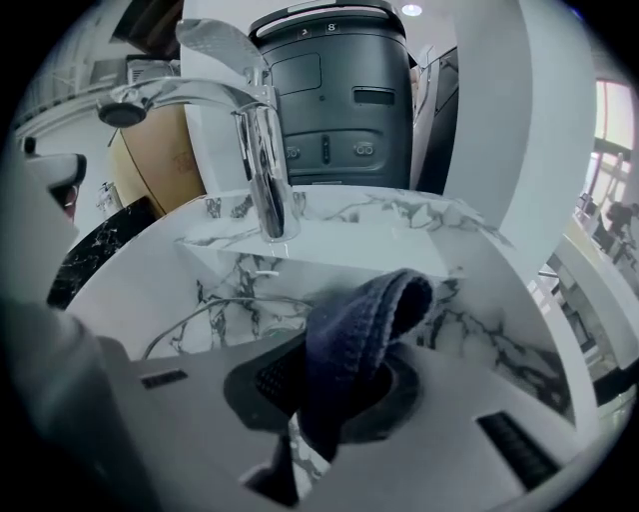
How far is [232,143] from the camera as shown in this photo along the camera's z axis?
0.48 meters

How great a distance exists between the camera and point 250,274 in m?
0.17

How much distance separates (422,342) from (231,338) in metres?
0.28

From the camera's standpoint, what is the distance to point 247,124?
94 millimetres

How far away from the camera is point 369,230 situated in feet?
0.56

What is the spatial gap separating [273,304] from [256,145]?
19.8cm

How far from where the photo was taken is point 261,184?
0.424 feet

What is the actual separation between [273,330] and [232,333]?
2.75 inches

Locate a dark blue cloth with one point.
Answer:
(354, 341)

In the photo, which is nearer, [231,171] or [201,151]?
[201,151]

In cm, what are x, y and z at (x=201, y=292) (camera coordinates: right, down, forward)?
(-25.2, 7.6, 25.3)

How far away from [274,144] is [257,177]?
0.03 metres

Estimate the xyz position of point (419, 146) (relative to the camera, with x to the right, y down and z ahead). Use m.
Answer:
(0.472, -0.540, 0.580)

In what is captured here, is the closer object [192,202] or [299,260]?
[299,260]

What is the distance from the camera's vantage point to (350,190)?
0.562 feet

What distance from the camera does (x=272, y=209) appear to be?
14.4cm

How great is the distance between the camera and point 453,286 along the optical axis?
112 mm

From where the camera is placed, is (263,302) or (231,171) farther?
(231,171)
